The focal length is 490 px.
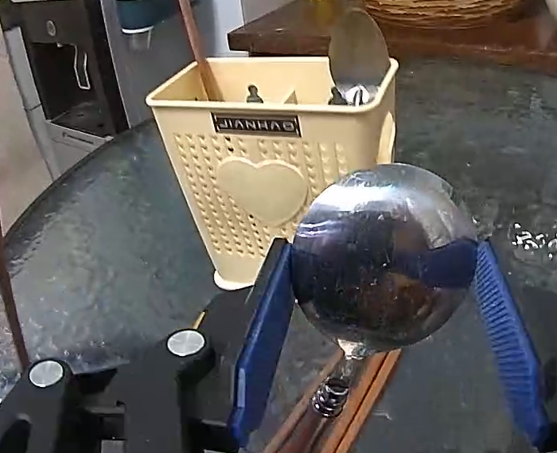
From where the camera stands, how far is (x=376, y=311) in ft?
0.383

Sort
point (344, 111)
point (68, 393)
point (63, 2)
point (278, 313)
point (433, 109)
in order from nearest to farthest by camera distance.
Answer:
1. point (68, 393)
2. point (278, 313)
3. point (344, 111)
4. point (433, 109)
5. point (63, 2)

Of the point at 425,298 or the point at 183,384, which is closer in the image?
the point at 183,384

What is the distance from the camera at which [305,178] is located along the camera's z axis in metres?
0.273

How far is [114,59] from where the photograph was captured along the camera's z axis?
3.002 feet

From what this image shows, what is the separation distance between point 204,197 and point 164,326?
0.352 feet

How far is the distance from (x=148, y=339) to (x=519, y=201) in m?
0.322

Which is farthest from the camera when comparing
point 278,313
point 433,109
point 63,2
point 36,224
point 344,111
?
point 63,2

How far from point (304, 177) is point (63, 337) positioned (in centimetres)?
23.7

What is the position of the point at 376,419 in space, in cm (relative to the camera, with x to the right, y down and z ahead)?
(5.1, 11.4, 26.6)

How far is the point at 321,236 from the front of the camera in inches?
4.59

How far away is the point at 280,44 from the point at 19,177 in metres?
0.756

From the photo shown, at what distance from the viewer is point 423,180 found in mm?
122

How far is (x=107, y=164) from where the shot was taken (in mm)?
567

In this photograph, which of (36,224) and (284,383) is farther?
(36,224)

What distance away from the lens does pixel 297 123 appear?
0.818 ft

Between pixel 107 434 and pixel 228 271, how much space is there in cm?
28.6

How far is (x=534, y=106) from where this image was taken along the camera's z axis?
51.3 centimetres

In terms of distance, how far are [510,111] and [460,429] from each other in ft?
1.334

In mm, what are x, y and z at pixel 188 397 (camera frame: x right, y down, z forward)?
(-15, 28, 76)

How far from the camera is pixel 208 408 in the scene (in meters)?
0.074

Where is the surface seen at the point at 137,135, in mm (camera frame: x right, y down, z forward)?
(-187, -110, 617)

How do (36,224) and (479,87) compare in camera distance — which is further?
(479,87)
